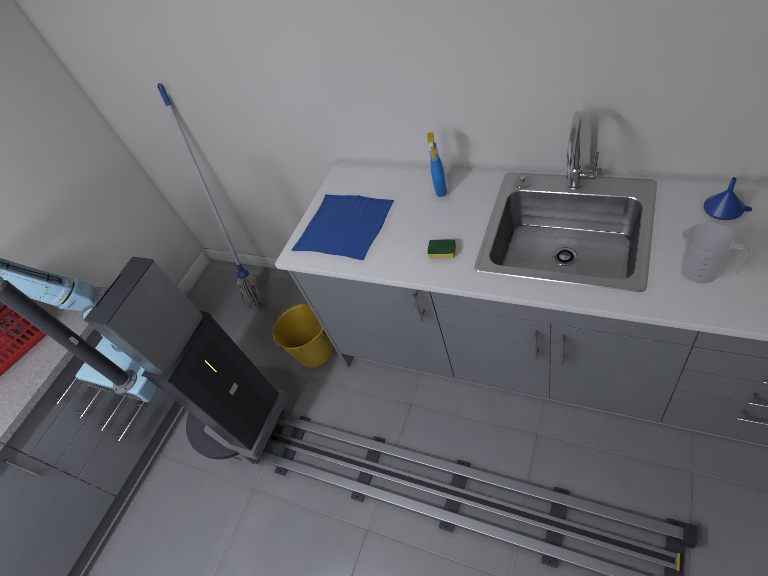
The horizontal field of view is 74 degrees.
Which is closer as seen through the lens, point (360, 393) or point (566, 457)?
point (566, 457)

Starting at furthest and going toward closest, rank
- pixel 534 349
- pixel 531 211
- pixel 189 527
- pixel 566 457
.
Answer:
pixel 189 527 > pixel 566 457 > pixel 531 211 > pixel 534 349

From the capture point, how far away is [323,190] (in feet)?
7.348

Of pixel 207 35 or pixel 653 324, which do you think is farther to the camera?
pixel 207 35

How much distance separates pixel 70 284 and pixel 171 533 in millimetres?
1359

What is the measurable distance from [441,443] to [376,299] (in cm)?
79.5

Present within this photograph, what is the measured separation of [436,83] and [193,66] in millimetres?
1083

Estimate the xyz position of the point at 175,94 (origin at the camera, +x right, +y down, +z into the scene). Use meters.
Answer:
(-0.965, -0.895, 2.369)

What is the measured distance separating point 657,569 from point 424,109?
1.913 meters

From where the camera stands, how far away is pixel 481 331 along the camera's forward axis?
77.44 inches

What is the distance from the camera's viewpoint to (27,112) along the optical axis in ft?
7.720

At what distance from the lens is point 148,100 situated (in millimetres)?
2469

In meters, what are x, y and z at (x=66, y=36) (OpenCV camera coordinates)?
(-1.435, -1.137, 2.315)

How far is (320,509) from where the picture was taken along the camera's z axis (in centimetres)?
231.0

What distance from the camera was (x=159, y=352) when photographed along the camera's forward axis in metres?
1.742

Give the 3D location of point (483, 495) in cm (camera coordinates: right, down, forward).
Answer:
(41.9, 87.3, 215.4)

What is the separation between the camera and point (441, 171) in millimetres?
1946

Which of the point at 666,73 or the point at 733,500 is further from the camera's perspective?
the point at 733,500

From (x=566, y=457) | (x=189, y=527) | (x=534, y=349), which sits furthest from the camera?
(x=189, y=527)

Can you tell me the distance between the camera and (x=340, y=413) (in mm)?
2581

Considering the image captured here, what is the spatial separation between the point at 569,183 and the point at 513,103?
14.22 inches

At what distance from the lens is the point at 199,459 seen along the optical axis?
8.578ft

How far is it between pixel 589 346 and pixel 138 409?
2022 millimetres
